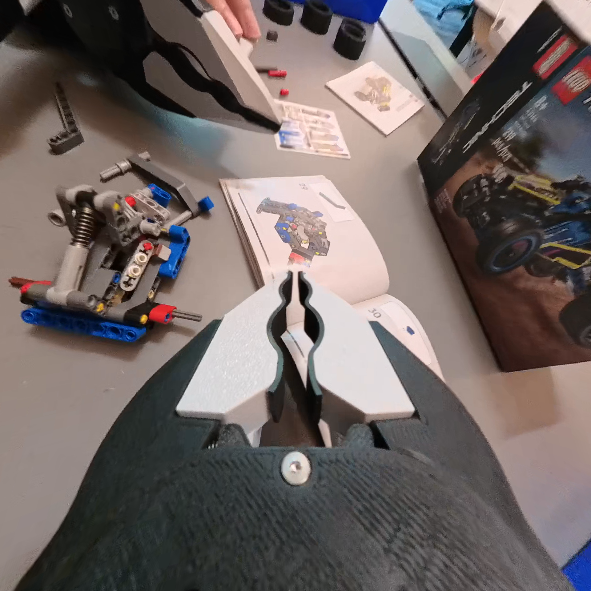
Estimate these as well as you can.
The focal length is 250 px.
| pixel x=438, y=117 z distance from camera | 381 millimetres |
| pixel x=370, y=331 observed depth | 90 millimetres |
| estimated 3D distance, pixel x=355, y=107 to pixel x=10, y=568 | 454 millimetres |
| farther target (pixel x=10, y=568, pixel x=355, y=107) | pixel x=355, y=107 |
